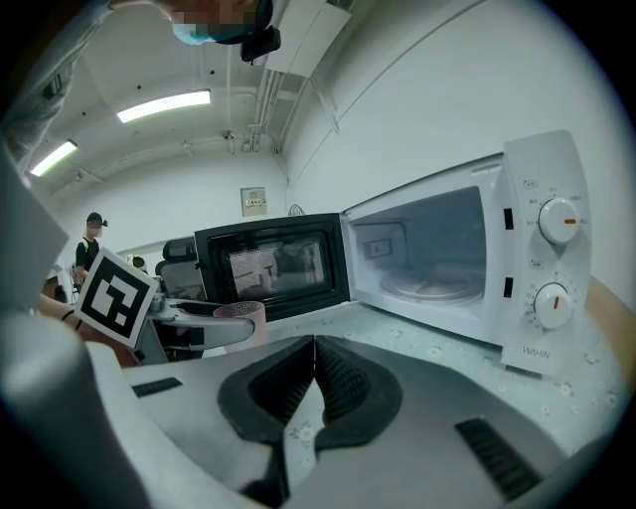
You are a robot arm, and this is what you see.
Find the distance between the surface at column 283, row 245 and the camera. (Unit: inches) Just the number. 13.4
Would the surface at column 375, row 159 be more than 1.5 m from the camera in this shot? no
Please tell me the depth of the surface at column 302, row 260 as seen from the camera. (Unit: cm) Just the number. 36.1
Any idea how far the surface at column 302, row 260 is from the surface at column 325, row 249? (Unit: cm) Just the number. 6.4
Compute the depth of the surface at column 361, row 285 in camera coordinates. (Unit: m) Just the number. 0.375
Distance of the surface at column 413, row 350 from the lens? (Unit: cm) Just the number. 18.4
